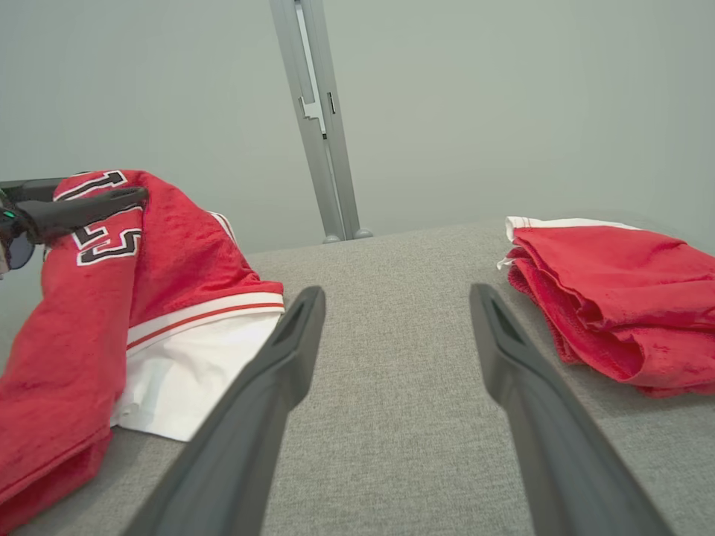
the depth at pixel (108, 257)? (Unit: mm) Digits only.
258
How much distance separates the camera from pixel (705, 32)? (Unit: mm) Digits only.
562
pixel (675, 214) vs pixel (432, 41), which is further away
pixel (675, 214)
